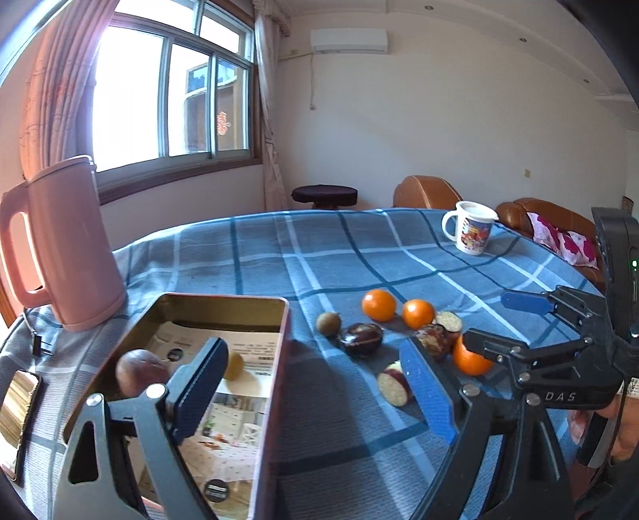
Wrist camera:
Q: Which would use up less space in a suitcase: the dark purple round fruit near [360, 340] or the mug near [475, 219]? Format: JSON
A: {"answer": "the dark purple round fruit"}
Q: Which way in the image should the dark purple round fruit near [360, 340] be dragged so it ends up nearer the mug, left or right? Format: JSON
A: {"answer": "right"}
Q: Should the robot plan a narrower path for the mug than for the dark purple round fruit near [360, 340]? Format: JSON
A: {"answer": "no"}
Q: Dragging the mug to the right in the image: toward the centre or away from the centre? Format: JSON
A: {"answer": "away from the centre"}
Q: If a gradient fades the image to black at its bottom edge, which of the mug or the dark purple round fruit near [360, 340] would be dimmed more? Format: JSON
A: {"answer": "the dark purple round fruit"}
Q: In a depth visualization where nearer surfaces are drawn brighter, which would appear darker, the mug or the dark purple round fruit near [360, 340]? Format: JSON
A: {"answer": "the mug"}
